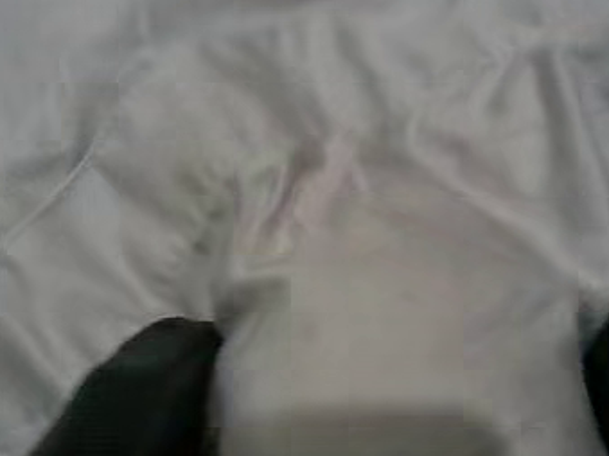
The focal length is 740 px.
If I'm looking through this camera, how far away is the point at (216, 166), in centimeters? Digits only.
10.9
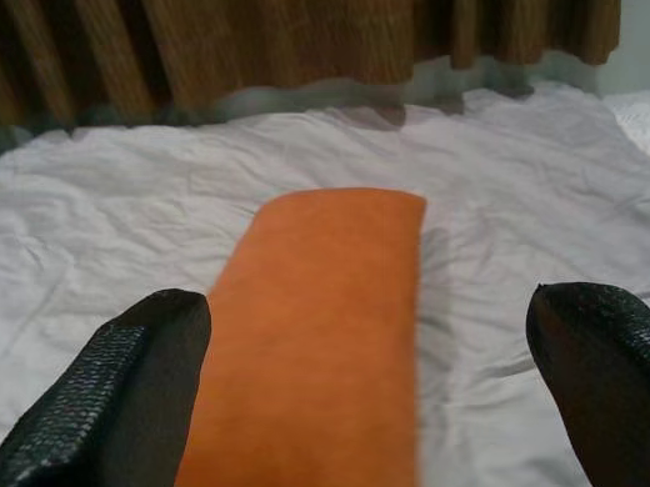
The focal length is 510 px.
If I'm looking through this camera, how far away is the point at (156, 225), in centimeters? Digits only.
79.8
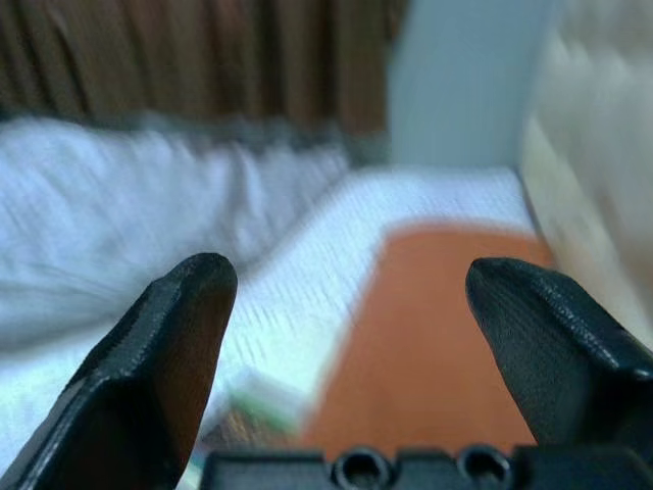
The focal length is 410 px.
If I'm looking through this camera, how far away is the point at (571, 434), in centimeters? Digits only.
6.7
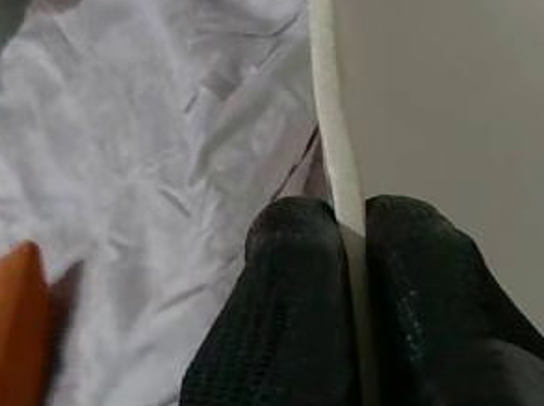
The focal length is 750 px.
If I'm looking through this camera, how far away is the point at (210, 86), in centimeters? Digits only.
49.8
